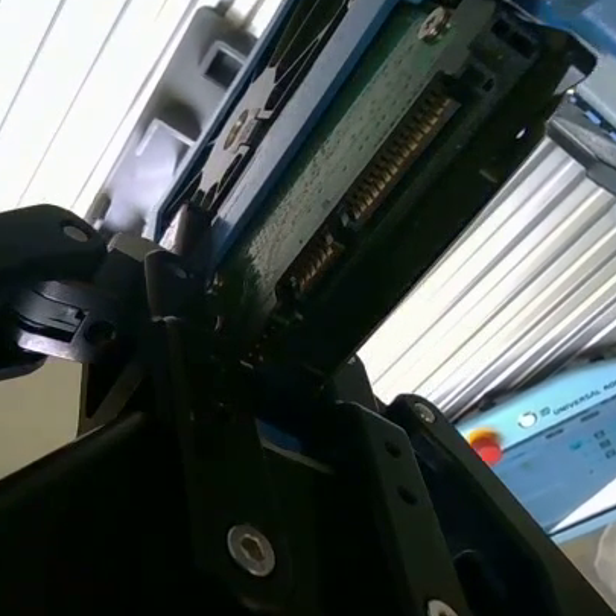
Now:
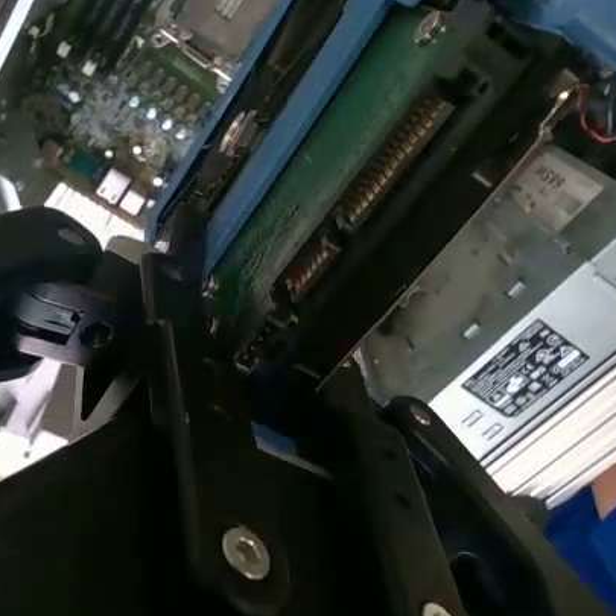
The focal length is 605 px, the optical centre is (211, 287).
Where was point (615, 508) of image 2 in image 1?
out of view
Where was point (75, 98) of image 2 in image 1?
out of view
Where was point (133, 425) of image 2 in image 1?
on the gripper
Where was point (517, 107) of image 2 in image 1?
on the gripper
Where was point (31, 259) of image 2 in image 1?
on the gripper
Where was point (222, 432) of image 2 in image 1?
on the gripper
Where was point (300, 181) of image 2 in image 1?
moved
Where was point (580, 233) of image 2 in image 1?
out of view
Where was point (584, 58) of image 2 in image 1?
on the gripper
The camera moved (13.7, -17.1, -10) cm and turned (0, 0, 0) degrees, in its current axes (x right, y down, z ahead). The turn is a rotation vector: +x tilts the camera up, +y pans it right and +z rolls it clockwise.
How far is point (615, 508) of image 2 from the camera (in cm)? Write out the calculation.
In image 1: out of view, so can't triangulate
Estimated depth ≈ 78.8 cm
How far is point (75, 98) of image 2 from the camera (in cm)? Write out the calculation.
In image 1: out of view, so can't triangulate
Estimated depth ≈ 44.1 cm
